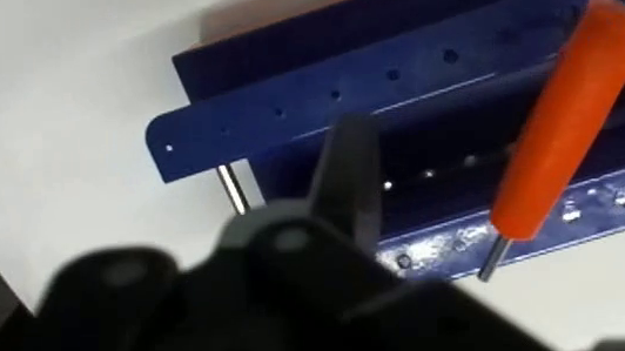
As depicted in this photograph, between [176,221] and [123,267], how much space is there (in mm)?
294

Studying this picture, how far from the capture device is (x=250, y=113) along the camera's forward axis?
0.332 meters

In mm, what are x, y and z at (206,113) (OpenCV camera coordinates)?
(-38, -24, 336)

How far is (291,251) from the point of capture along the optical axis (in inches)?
4.38

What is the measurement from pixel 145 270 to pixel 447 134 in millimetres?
245

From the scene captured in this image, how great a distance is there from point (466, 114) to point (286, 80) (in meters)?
0.072

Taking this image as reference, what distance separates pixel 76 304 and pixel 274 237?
24 millimetres

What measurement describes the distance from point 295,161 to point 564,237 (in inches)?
4.36

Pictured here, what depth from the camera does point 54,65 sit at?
0.388m

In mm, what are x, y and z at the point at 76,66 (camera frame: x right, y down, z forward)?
(-97, -47, 387)

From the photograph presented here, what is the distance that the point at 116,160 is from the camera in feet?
1.314

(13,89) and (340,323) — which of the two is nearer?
(340,323)

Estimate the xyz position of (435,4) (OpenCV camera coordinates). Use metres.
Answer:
(0.048, -0.068, 0.335)

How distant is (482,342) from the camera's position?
8.6 cm

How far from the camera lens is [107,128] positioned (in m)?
0.396

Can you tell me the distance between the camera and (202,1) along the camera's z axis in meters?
0.370

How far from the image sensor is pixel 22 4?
0.381m

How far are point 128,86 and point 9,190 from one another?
0.233 feet

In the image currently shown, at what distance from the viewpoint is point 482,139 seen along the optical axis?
341 mm
